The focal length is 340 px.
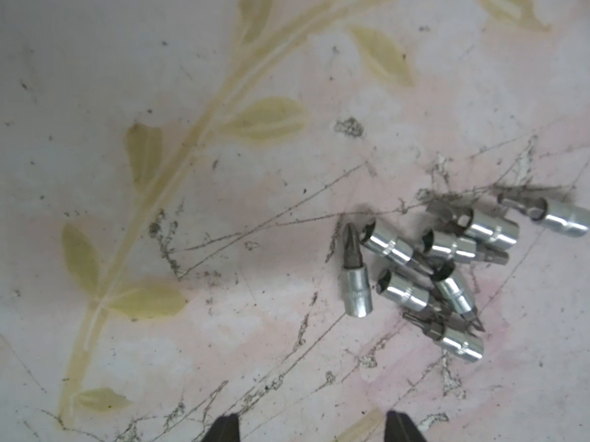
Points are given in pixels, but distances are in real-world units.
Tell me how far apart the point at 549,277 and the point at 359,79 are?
0.11 m

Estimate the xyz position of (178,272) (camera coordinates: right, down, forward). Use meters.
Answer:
(-0.044, 0.019, 0.133)

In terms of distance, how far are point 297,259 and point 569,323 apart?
121 mm

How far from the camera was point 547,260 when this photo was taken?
0.13 meters

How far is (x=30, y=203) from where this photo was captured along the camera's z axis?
12.6 cm

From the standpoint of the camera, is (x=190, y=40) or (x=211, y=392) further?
(x=211, y=392)

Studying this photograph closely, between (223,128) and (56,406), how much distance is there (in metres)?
0.13

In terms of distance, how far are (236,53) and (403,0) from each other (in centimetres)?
5.6

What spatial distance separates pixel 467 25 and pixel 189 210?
11.1 cm

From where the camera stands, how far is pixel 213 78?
11.7 cm

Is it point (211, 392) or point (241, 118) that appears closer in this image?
point (241, 118)

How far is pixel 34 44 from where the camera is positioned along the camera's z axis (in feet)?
0.38

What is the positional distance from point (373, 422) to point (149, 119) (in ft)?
0.49

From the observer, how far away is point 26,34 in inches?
4.47

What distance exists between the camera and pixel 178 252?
131mm

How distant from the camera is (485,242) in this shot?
0.405ft

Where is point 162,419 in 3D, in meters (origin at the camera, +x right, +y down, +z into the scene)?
(-0.057, 0.081, 0.149)

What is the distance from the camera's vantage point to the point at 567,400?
0.15 m

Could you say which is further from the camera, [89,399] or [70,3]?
[89,399]

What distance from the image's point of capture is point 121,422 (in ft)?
0.49

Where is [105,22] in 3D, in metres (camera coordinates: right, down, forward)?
(-0.058, -0.057, 0.113)
